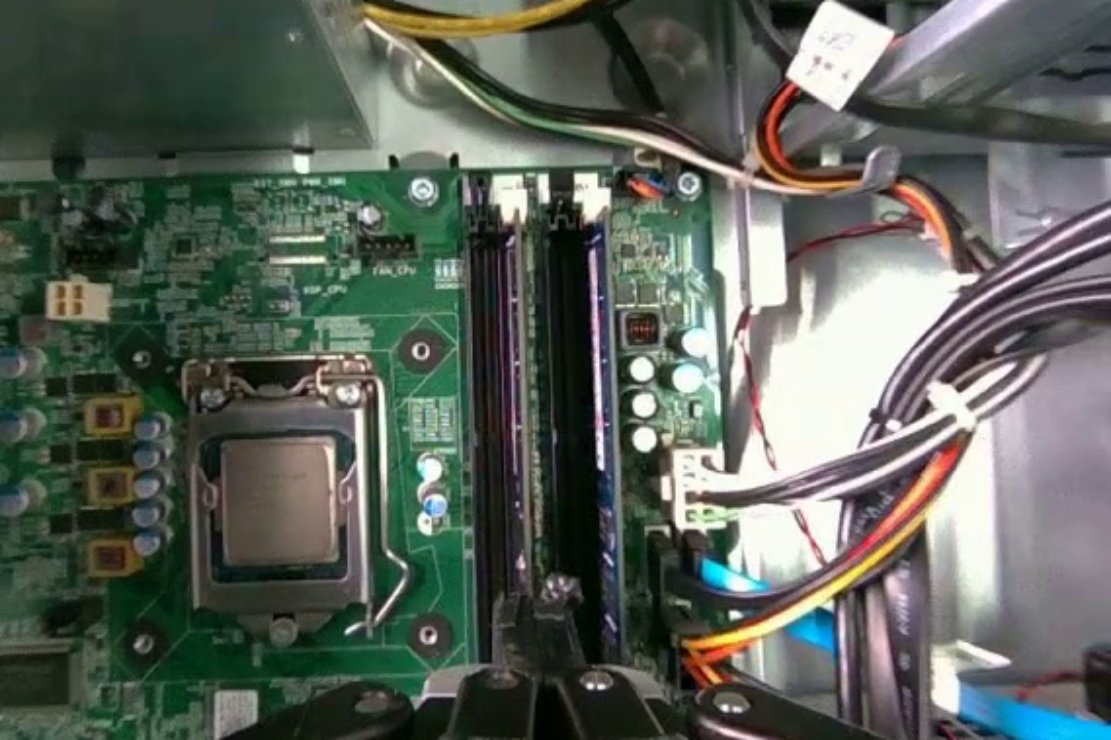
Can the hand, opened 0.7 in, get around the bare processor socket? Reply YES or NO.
NO.
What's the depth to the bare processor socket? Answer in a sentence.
The distance between the lens and the bare processor socket is 7.9 in.
